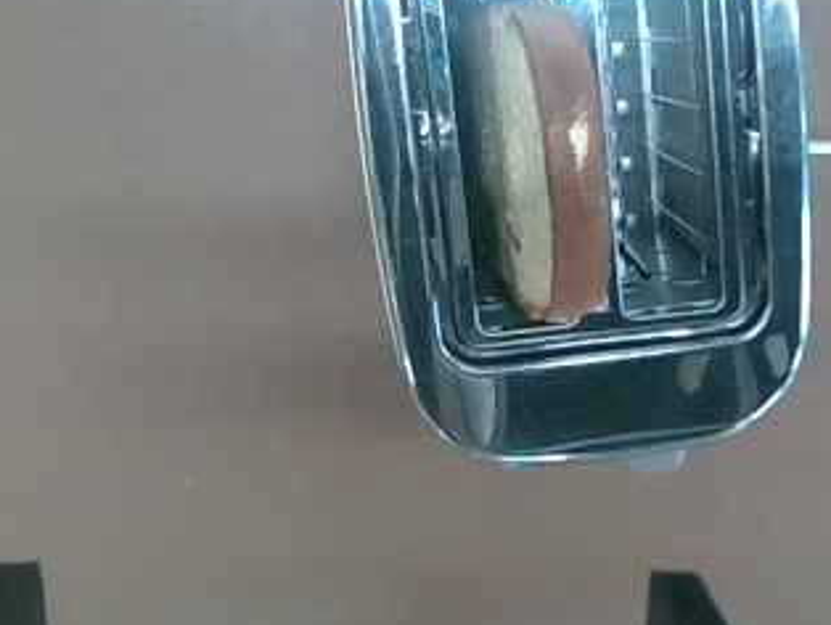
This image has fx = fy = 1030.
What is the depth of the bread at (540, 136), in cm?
32.5
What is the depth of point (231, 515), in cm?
57.5
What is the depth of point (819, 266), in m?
0.549
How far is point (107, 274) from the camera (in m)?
0.552
